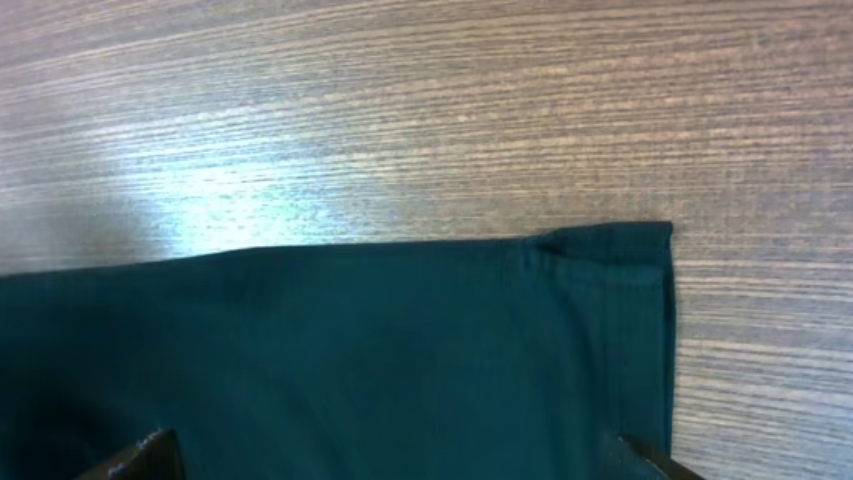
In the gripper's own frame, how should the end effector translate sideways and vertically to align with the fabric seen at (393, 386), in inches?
left 0.1 inches / down 2.2 inches

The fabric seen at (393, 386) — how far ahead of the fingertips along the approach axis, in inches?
roughly 3.6 inches

